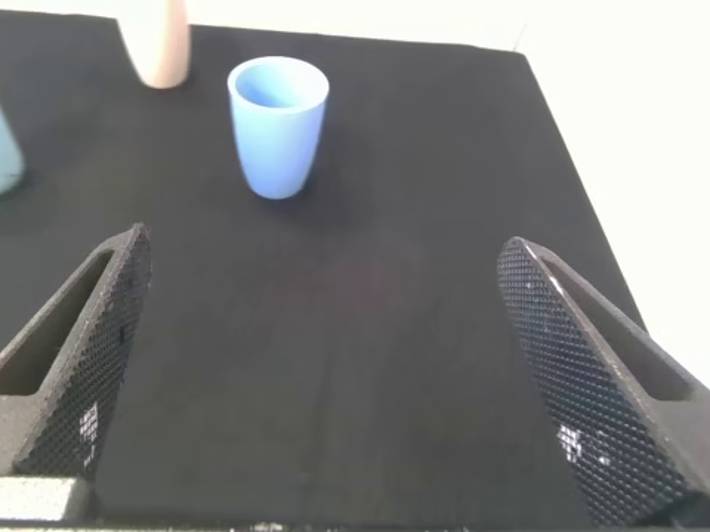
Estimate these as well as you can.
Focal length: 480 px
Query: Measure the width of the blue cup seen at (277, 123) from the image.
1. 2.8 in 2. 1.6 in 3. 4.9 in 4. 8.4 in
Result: 1
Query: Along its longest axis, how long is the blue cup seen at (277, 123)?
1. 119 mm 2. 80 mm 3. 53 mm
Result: 1
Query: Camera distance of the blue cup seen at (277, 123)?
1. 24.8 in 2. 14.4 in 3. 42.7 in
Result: 2
